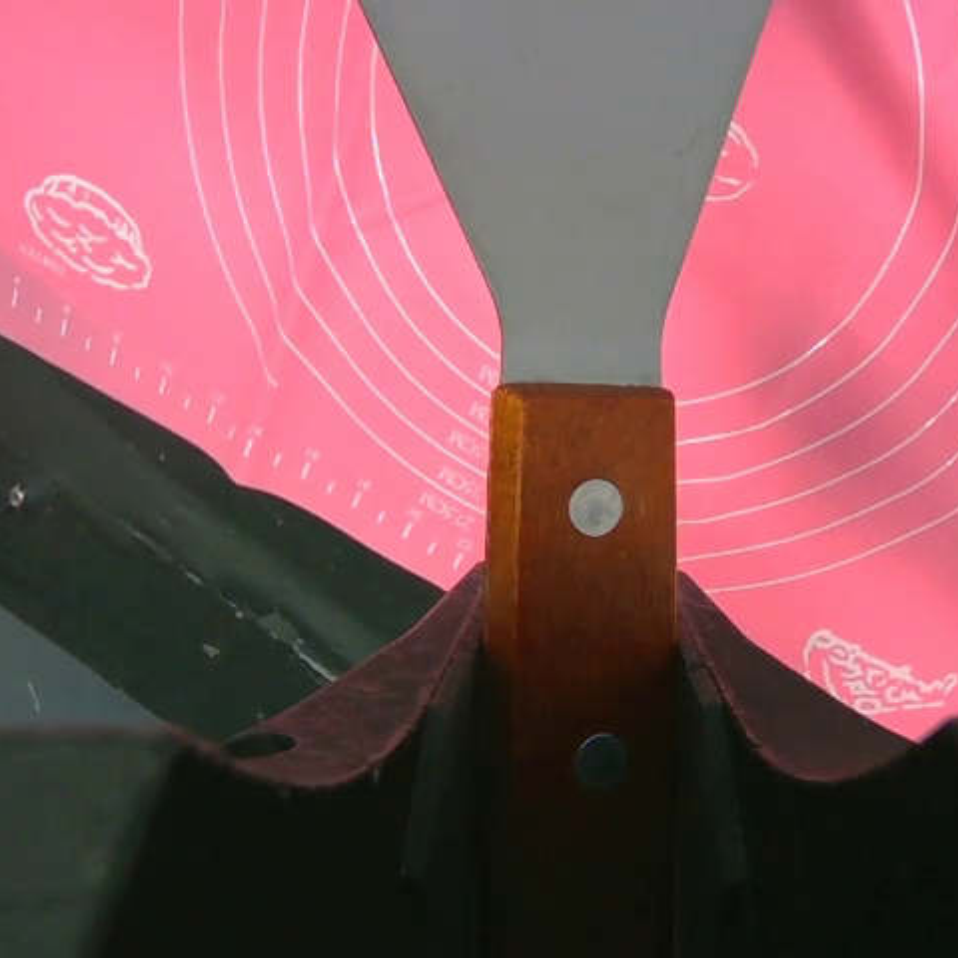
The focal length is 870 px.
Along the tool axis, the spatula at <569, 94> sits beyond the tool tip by 0.7in.
